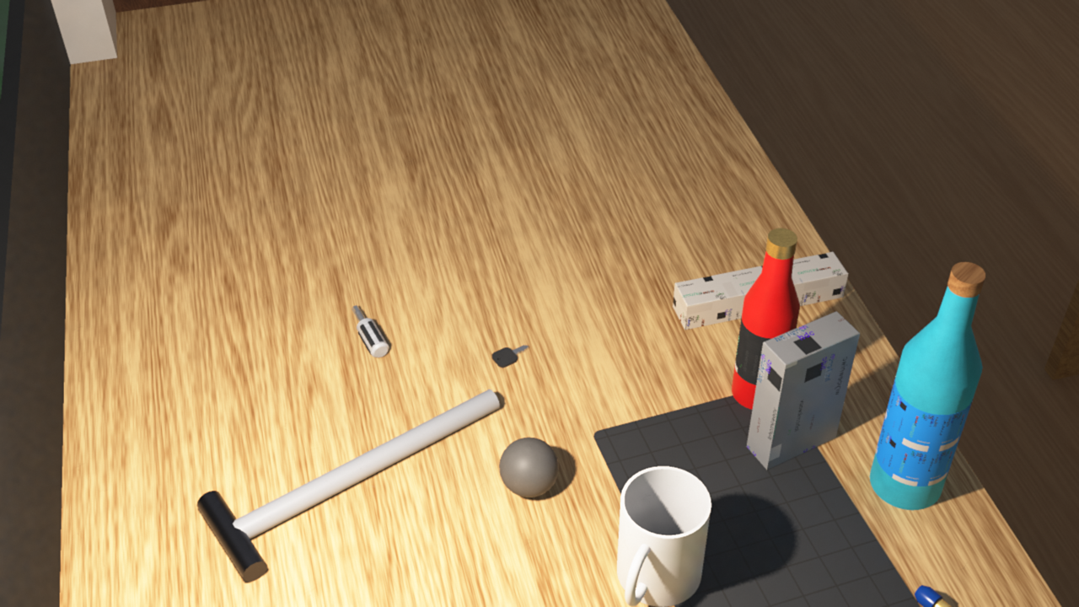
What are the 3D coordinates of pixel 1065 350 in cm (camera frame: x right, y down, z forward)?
(106.9, 9.5, 257.3)

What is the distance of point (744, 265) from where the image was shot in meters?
1.614

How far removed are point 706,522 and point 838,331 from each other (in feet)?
0.827

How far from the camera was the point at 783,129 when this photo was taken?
329.6 centimetres

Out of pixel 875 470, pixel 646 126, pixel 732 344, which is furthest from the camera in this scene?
pixel 646 126

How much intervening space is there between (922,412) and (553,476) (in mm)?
376

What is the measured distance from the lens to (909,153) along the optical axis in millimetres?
3217

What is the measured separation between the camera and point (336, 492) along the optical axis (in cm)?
134.1

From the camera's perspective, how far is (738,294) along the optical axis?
151.5 cm

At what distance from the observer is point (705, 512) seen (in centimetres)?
121.2

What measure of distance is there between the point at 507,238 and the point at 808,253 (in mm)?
390

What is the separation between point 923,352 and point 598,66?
89.9 centimetres

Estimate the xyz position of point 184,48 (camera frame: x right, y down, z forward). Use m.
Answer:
(-0.562, -0.403, 2.001)

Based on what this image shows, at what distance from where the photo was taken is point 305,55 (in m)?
1.984

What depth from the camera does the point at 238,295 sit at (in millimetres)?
1581

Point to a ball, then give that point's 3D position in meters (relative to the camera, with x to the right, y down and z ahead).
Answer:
(528, 467), at (-0.011, 0.169, 1.304)

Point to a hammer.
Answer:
[328, 485]

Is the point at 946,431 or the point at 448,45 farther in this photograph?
the point at 448,45
